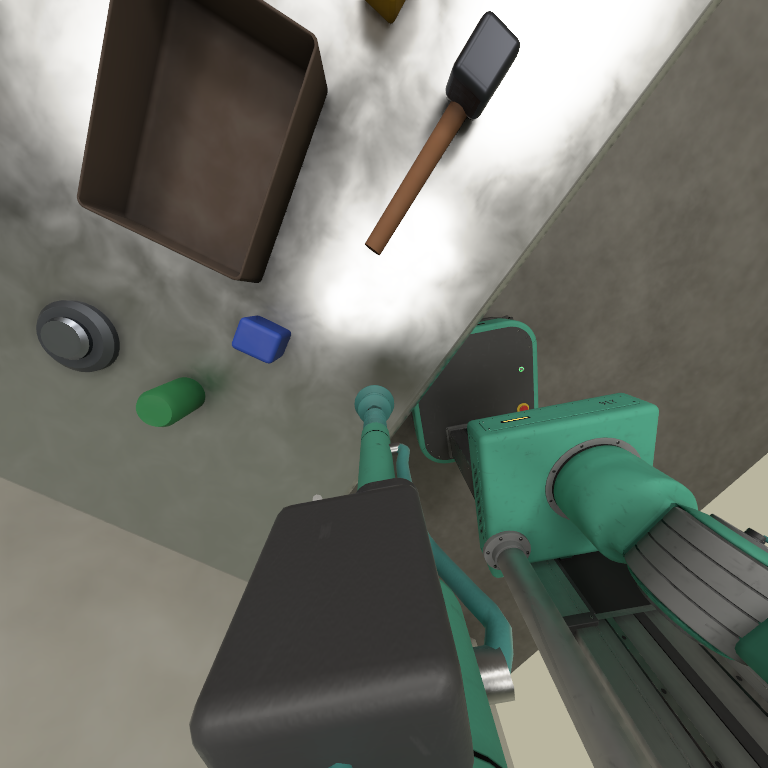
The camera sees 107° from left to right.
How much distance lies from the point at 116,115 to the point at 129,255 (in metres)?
0.132

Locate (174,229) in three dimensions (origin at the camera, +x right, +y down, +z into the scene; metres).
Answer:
(-0.242, -0.178, 0.322)

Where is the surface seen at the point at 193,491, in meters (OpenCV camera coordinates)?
(-0.294, 0.166, 0.431)

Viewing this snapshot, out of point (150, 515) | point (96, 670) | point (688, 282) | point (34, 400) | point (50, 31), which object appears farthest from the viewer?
point (688, 282)

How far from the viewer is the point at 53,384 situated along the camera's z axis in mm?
375

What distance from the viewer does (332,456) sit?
423 mm

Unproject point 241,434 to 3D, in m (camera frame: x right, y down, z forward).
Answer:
(-0.207, 0.074, 0.407)

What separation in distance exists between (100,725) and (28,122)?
4.732ft

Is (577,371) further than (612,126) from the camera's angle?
Yes

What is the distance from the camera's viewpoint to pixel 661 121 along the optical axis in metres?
1.068

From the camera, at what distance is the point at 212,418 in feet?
1.305

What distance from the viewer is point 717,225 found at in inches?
46.62

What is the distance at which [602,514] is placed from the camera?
1.331ft

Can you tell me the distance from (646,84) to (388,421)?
0.486 m

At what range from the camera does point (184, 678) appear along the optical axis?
0.981m

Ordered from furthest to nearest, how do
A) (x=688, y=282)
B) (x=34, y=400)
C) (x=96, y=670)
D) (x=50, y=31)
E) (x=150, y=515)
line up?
(x=688, y=282), (x=96, y=670), (x=150, y=515), (x=34, y=400), (x=50, y=31)

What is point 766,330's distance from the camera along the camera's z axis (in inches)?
52.29

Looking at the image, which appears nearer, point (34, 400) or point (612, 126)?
point (612, 126)

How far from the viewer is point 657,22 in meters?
0.290

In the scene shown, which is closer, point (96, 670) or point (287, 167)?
point (287, 167)

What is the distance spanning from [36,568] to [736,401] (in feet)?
10.250

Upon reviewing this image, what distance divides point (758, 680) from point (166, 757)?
56.16 inches

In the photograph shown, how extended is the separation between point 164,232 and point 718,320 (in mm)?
2068
